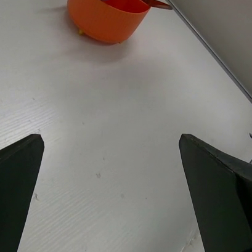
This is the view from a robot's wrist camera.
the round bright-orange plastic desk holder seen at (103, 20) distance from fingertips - 12.5 inches
